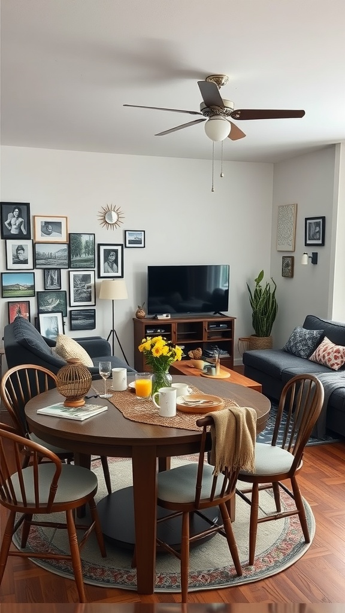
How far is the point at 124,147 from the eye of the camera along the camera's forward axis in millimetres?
5688

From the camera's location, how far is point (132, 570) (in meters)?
2.44

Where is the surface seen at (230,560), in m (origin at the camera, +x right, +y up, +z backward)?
(0.29, -1.26, -2.51)

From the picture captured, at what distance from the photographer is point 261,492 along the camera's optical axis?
3.28 m

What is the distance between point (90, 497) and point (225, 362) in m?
4.20

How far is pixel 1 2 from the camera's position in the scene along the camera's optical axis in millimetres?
2443

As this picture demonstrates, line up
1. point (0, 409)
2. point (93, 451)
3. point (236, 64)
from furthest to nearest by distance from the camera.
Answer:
point (0, 409), point (236, 64), point (93, 451)

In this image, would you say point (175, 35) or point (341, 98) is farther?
point (341, 98)

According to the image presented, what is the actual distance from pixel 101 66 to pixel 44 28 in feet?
1.90

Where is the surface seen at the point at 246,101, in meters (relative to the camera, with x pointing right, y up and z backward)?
(0.58, 1.62, -4.01)

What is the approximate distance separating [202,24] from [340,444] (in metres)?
3.26

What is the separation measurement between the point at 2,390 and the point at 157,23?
2.07m

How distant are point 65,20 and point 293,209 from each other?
170 inches

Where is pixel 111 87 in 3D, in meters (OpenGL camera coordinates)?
(-0.44, 1.58, -3.66)

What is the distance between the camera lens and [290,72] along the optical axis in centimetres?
334

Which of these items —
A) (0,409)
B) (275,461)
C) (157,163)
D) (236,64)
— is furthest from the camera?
(157,163)

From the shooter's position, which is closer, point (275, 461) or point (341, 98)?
point (275, 461)

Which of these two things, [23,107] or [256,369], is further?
[256,369]

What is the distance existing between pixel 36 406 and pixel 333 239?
4101 millimetres

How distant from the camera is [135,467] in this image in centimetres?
220

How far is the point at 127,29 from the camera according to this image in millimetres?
2717

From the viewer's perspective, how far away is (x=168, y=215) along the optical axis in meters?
6.39

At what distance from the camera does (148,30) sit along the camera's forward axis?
273cm
